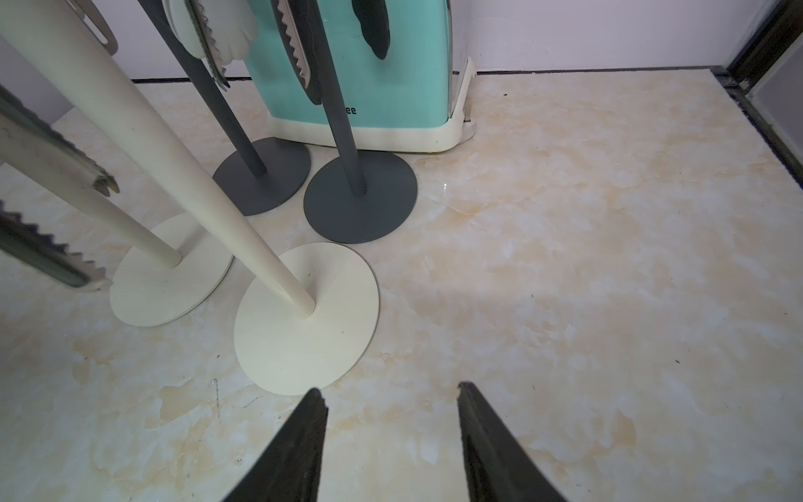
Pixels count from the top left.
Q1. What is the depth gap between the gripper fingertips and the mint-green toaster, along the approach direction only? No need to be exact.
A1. I'd say 272 mm.

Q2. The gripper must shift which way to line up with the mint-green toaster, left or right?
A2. Right for the mint-green toaster.

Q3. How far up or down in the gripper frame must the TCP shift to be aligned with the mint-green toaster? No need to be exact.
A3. Moving 87 mm up aligns it.

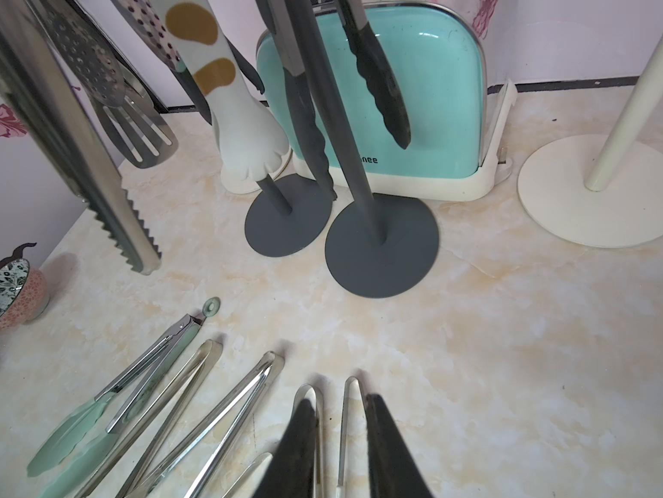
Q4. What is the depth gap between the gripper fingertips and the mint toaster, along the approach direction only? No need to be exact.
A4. I'd say 202 mm.

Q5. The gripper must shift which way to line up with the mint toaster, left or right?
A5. Right for the mint toaster.

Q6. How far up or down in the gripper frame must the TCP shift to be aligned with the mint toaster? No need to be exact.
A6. Moving 117 mm up aligns it.

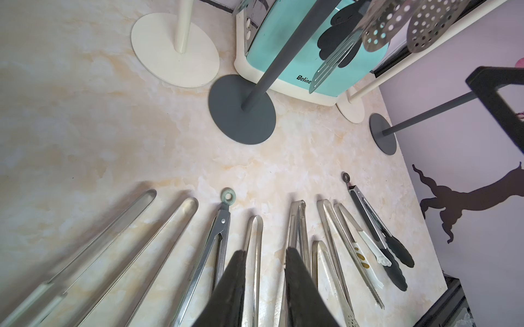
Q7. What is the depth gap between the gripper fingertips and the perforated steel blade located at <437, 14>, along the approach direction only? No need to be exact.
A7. I'd say 133 mm.

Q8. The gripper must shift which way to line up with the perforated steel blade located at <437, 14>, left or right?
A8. Right for the perforated steel blade located at <437, 14>.

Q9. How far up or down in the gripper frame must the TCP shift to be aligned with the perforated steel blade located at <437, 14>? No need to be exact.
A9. Moving 121 mm up aligns it.

